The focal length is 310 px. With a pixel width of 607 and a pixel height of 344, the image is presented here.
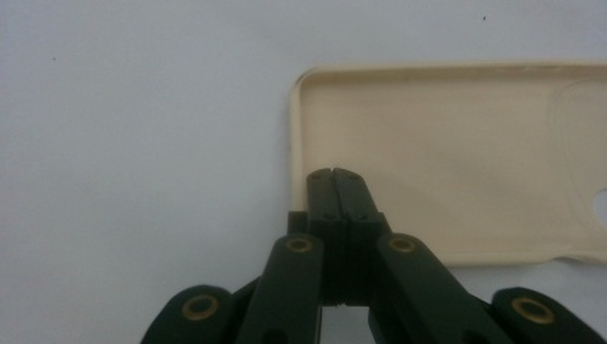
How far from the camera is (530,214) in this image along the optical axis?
0.121 metres

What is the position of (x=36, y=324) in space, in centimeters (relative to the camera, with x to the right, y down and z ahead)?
(-9.8, 5.6, 11.4)

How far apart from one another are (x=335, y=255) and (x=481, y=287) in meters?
0.073

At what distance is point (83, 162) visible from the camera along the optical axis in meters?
0.130

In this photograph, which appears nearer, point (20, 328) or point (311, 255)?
point (311, 255)

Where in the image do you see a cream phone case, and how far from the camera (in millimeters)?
[445,164], 128 millimeters

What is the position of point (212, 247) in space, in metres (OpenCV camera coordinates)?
(-0.035, 0.029, 0.121)

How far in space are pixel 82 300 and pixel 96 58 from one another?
4.15 inches

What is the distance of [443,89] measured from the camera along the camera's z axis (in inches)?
5.41

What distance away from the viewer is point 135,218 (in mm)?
124

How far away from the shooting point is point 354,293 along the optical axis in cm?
7.0

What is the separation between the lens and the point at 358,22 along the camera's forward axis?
0.486 feet

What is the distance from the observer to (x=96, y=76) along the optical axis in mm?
141

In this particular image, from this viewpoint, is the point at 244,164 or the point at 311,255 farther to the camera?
the point at 244,164

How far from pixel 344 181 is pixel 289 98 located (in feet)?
0.197

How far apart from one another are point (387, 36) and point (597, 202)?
11.0 cm

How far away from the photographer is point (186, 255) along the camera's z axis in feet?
0.393

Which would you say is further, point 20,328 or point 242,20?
point 242,20
